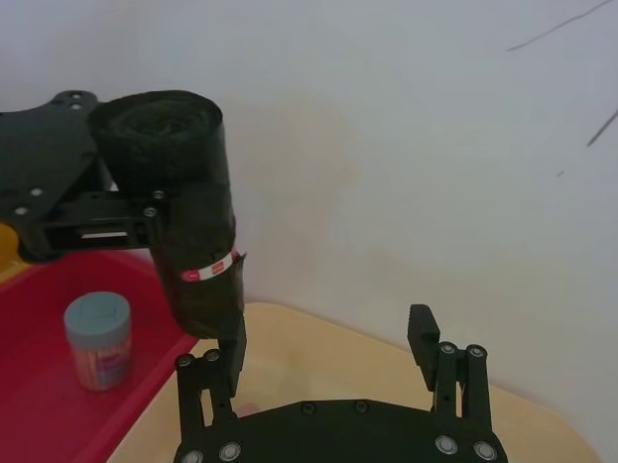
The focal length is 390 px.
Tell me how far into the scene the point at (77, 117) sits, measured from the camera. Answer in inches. About 6.6 in
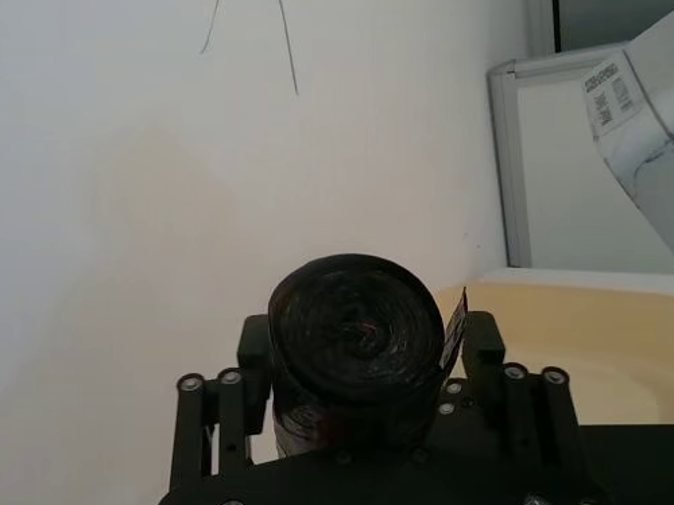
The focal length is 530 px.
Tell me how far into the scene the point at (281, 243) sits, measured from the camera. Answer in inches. About 13.9 in
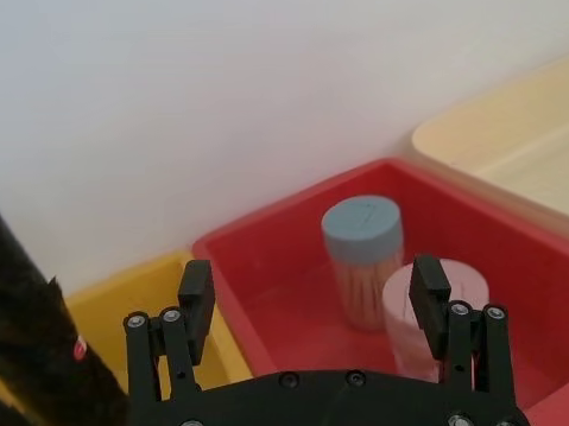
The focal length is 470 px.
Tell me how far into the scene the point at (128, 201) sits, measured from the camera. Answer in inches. About 12.8 in
